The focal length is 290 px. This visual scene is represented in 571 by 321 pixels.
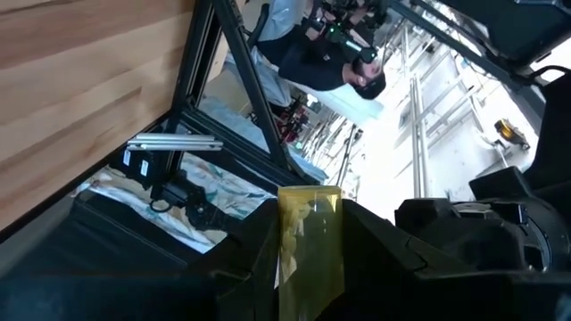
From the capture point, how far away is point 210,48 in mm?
464

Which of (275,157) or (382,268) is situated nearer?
(382,268)

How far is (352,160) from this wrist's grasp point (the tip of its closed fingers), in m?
4.239

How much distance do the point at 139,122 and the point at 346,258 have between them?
420 millimetres

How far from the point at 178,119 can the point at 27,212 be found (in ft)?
0.833

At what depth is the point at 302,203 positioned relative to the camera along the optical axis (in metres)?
0.096

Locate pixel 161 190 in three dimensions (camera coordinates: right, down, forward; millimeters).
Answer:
(-289, 63, 666)

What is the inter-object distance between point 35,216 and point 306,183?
1.211 feet

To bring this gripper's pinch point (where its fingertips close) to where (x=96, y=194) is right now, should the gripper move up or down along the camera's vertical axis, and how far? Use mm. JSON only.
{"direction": "down", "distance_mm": 207}

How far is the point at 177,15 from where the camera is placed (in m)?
0.363

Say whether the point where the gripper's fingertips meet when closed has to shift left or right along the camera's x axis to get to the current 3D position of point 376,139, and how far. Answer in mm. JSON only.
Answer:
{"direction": "right", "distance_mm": 1248}

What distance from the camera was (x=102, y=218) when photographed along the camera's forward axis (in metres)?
1.945

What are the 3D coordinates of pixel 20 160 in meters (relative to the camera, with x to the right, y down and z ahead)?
(-0.246, -0.003, 0.264)

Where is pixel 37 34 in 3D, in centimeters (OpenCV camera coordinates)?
(-18.6, -9.6, 21.3)

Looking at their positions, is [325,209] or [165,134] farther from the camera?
[165,134]

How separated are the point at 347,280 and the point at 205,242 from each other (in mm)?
2033

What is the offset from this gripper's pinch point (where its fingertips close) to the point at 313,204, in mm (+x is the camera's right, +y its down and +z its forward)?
(-1, -5, -14)

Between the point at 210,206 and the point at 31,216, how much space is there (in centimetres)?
36.8

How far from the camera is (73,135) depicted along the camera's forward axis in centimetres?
30.9

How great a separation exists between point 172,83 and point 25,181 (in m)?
0.238

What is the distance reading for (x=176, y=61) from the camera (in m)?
0.428

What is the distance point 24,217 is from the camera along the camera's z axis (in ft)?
1.023

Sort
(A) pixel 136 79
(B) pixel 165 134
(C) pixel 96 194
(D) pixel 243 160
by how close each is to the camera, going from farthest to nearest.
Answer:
(C) pixel 96 194
(D) pixel 243 160
(B) pixel 165 134
(A) pixel 136 79

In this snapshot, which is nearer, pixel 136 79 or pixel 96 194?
pixel 136 79

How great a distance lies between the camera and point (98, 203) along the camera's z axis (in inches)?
78.49

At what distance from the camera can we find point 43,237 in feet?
5.929

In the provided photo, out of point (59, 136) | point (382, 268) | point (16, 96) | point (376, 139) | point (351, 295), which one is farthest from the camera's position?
point (376, 139)
